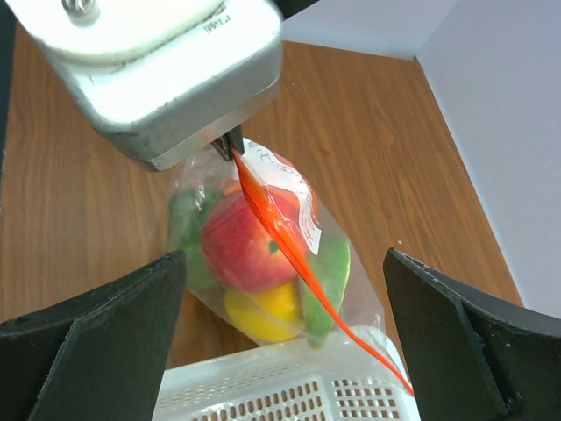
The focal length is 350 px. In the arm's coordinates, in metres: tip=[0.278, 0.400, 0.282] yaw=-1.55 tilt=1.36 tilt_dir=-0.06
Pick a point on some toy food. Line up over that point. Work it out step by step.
Toy food: pixel (255, 264)
Where the gripper would land: (199, 337)
Error right in the image ≈ 0.010 m
Error up in the image ≈ 0.026 m
Image right, in the arm's axes = (cos(yaw), sin(yaw)) = (cos(-1.55), sin(-1.55)) = (0.021, -1.000)
Image up, in the arm's axes = (-sin(yaw), cos(yaw)) = (1.000, 0.021)
Move = error right × image right + error up × image up = 0.010 × (0.021, -1.000) + 0.026 × (1.000, 0.021) = (0.026, -0.009) m
Target = tip + move = (0.278, 0.400) + (0.026, -0.009) = (0.304, 0.391) m
Length of the move = √(0.026² + (-0.009)²) = 0.028 m
Lined up before the move (within 0.02 m)? 0.028 ≥ 0.02, so no
